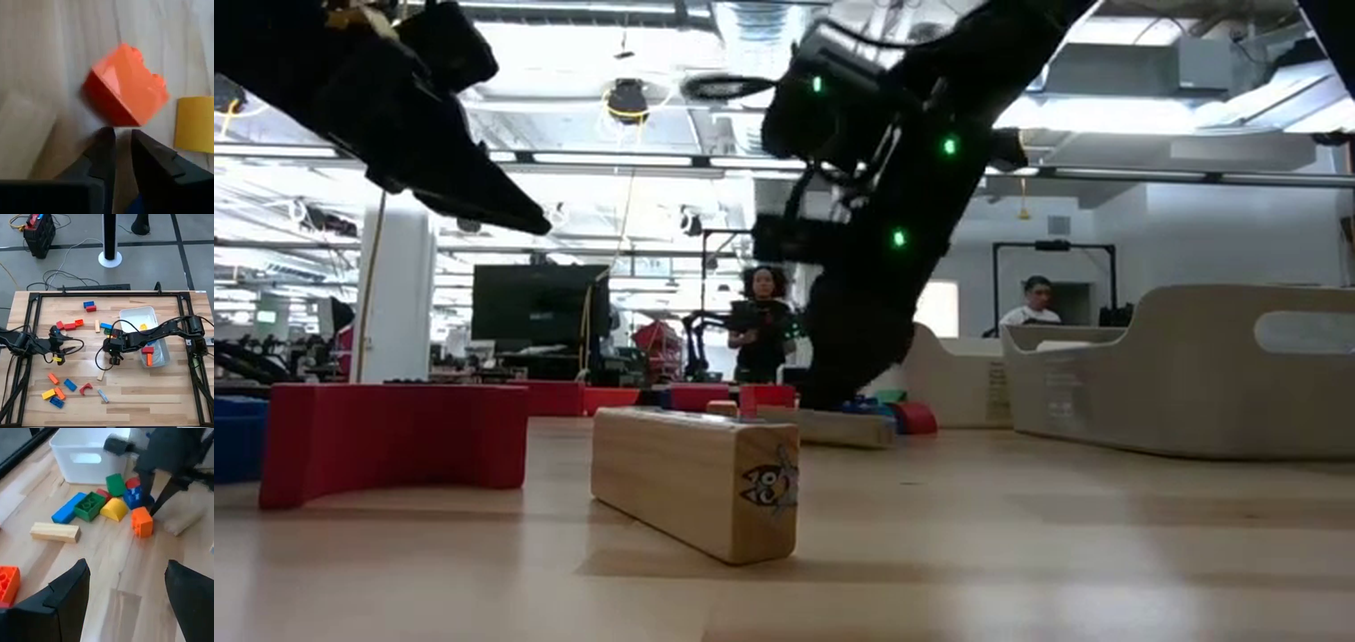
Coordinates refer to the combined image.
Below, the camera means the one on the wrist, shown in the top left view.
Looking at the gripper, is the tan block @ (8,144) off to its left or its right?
Left, no doubt.
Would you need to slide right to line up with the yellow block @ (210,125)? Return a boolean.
True
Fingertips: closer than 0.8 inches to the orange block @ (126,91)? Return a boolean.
False
